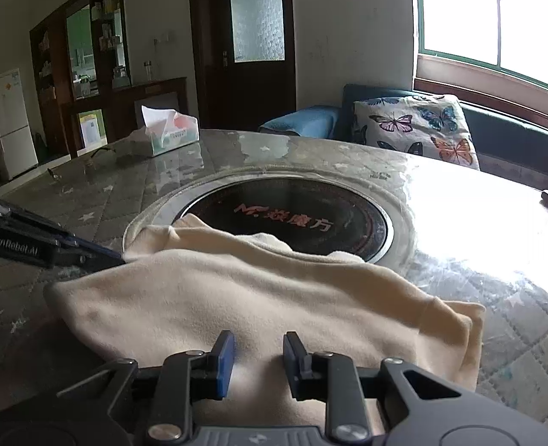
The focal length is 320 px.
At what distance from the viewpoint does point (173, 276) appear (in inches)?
8.37

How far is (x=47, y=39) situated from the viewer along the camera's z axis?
309.0cm

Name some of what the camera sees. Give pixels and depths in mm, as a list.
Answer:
- table (513,351): 169 mm
- garment (257,300): 198 mm
- tissue box (166,131): 585 mm

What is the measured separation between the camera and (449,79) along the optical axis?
2.02 m

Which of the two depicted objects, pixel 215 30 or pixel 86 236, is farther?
pixel 215 30

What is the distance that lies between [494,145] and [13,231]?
2.01 m

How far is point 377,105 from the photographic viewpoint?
1.56 m

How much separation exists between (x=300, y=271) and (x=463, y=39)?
9.093 feet

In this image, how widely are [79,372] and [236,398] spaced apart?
0.12 m

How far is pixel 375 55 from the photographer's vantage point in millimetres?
1744

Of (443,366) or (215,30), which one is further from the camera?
(215,30)

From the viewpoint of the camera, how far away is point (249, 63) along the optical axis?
2.36m

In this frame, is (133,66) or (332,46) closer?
(332,46)

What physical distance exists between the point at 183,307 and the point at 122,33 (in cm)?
331.5

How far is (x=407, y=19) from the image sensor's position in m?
1.54

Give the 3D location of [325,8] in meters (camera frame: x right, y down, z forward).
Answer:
(0.353, -1.429, 1.726)

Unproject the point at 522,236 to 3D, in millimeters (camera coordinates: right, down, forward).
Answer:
(317, 4, 312)

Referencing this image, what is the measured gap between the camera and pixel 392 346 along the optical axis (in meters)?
0.15
